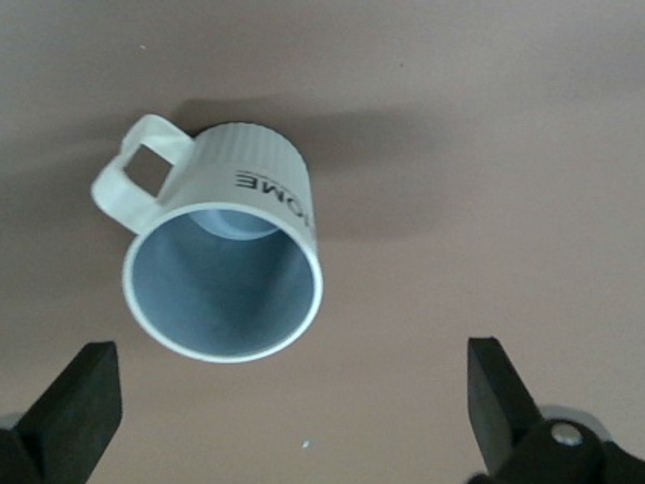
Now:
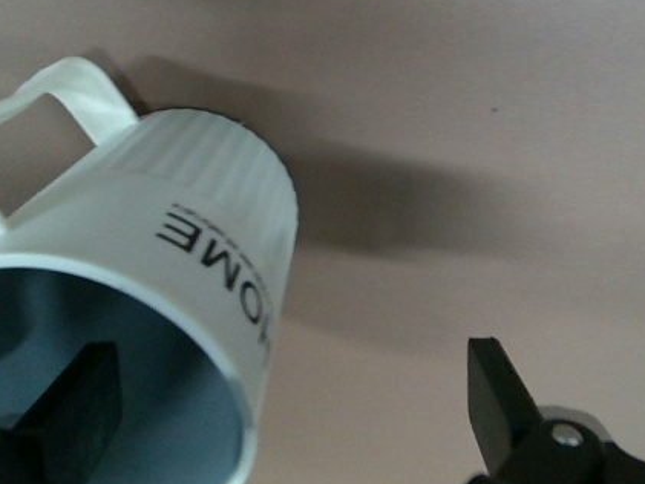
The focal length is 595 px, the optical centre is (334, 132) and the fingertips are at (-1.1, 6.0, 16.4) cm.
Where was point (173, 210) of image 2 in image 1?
[239, 173]
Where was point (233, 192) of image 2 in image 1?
[265, 158]
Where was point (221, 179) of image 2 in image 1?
[256, 154]
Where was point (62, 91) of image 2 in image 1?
[146, 137]
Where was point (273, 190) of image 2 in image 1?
[286, 154]
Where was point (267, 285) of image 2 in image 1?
[301, 200]
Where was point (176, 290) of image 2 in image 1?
[257, 204]
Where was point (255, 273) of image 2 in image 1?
[292, 194]
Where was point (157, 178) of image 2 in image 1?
[223, 162]
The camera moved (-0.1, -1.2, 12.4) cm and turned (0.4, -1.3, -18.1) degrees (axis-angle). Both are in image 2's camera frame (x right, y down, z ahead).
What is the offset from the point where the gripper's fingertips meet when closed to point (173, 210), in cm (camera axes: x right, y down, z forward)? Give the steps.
In image 1: (239, 173)
Lens distortion: small
Corrected for the turn = (239, 173) rotated by (-0.4, 1.3, 18.1) degrees = (244, 148)
Disparity in x = 244 - 173 = 71 px
Pixels from centre = 244 - 334 = -90 px
Depth = (focal length * move right - pixels from centre * move ahead) / disparity = (595 * (-0.1) - (-90) * 12.4) / 71 = (-59.5 - (-1116)) / 71 = 1056.5 / 71 = 14.9 cm
Right of the camera = (x - centre x) * depth / focal length = (173 - 334) * 14.9 / 595 = -4.0 cm
Down from the camera = (y - centre y) * depth / focal length = (210 - 132) * 14.9 / 595 = 2.0 cm
From the fingertips = (right, down, depth) - fingertips = (-4.0, 2.0, 14.9) - (-1.1, 6.0, 16.4) = (-2.9, -4.0, -1.5) cm
Between the fingers? no
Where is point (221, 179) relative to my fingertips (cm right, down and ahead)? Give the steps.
In image 1: (256, 154)
Lens distortion: small
Corrected for the turn = (256, 154) rotated by (-0.4, 1.3, 18.1) degrees = (266, 135)
Disparity in x = 266 - 221 = 45 px
Pixels from centre = 266 - 334 = -68 px
Depth = (focal length * move right - pixels from centre * move ahead) / disparity = (595 * (-0.1) - (-68) * 12.4) / 45 = (-59.5 - (-843.2)) / 45 = 783.7 / 45 = 17.4 cm
Right of the camera = (x - centre x) * depth / focal length = (221 - 334) * 17.4 / 595 = -3.3 cm
Down from the camera = (y - centre y) * depth / focal length = (179 - 132) * 17.4 / 595 = 1.4 cm
From the fingertips = (right, down, depth) - fingertips = (-3.3, 1.4, 17.4) - (-1.1, 6.0, 16.4) = (-2.2, -4.6, 1.0) cm
Between the fingers? no
